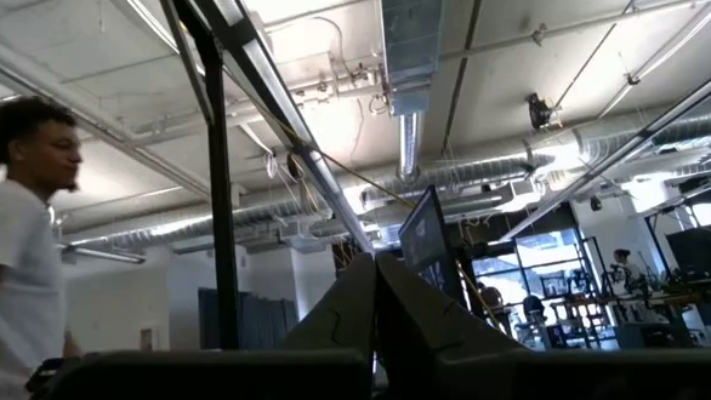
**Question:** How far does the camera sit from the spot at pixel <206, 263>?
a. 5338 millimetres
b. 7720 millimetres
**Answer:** a. 5338 millimetres

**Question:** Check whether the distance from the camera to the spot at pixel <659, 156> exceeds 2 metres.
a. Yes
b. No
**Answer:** a. Yes

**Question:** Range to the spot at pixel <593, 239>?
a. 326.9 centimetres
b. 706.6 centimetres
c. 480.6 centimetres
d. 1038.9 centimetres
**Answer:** c. 480.6 centimetres

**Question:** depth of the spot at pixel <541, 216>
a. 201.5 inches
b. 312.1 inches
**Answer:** a. 201.5 inches

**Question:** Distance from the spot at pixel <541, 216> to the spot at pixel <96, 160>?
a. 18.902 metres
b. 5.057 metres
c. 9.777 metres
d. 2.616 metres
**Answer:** b. 5.057 metres

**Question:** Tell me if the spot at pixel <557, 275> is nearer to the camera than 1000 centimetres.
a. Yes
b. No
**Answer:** a. Yes

